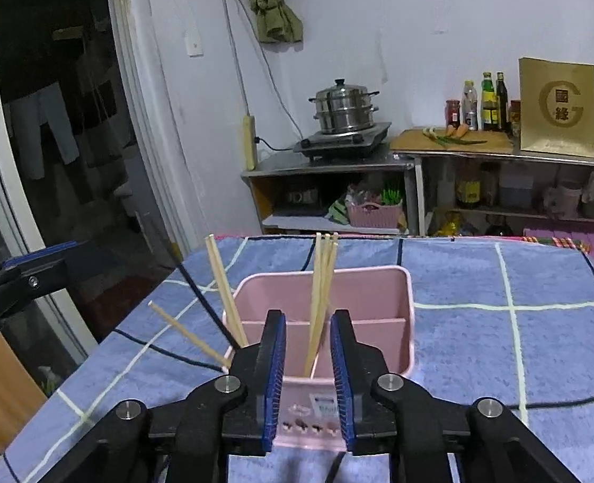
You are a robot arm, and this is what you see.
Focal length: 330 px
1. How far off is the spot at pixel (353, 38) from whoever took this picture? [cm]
132.8 cm
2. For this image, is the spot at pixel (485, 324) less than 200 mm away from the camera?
nope
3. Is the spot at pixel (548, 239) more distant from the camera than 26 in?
nope
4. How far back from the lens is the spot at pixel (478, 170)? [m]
1.225 m
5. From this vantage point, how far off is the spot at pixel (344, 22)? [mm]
1307 mm
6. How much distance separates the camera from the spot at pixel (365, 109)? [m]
1.230 m
